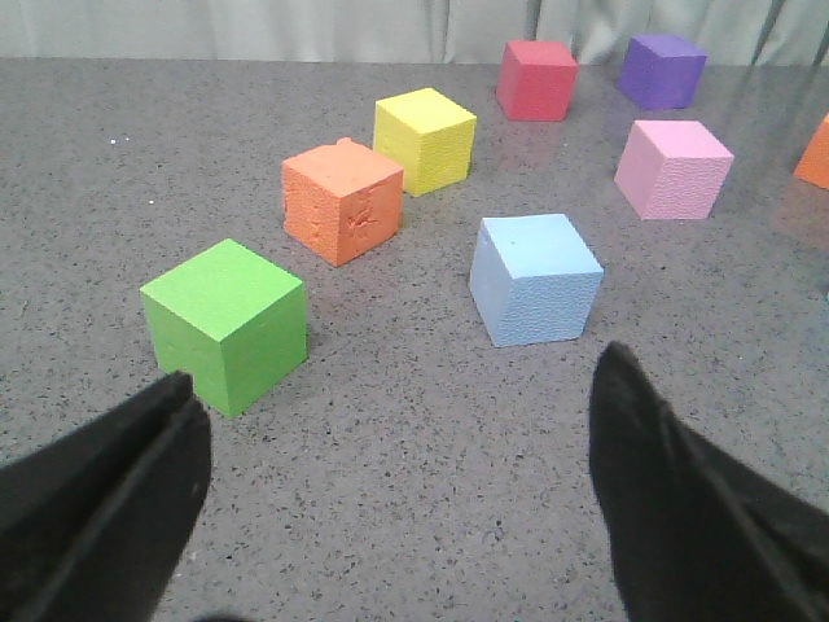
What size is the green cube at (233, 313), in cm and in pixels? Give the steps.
Actual size ≈ 9.1 cm
Edge pixels: (166, 371), (285, 271)
Size in pixels = √((285 - 166)² + (371 - 271)²) = 155 px
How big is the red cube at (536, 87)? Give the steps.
Actual size ≈ 7.8 cm
Edge pixels: (536, 42), (536, 119)
Size in pixels = 119 - 42 = 77 px
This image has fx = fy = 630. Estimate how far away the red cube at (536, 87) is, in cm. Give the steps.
Distance = focal length × actual size / size in pixels = 630 × 7.8 / 77 = 63.8 cm
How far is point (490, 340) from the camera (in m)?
0.412
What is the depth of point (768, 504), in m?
0.073
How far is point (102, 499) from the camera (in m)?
0.077
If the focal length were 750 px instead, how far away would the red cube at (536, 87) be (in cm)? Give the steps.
Distance = focal length × actual size / size in pixels = 750 × 7.8 / 77 = 76.0 cm
